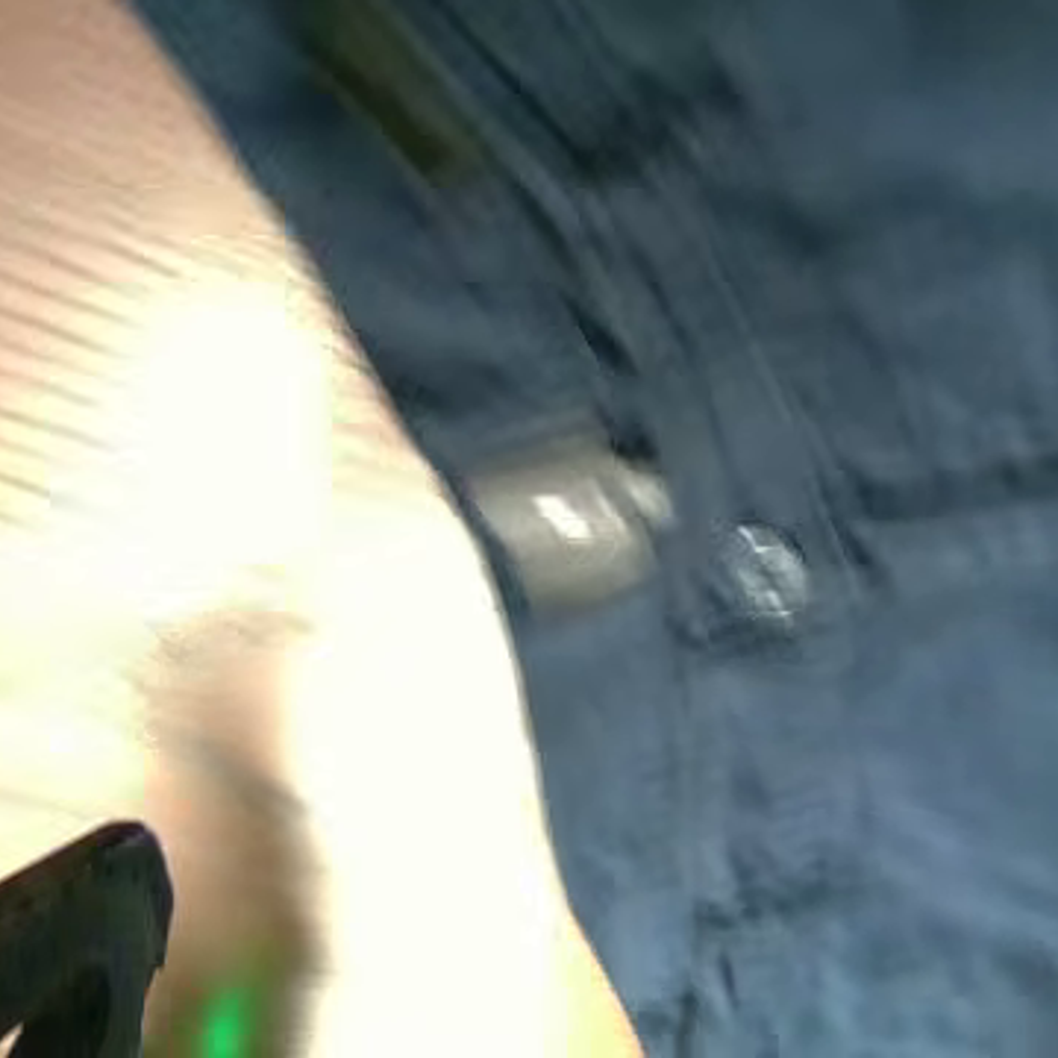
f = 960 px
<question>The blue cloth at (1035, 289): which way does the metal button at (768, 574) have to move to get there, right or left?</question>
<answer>right</answer>
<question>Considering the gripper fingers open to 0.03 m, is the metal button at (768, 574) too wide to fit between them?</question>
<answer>no</answer>
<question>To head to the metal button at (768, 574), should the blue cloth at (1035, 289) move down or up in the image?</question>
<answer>down</answer>
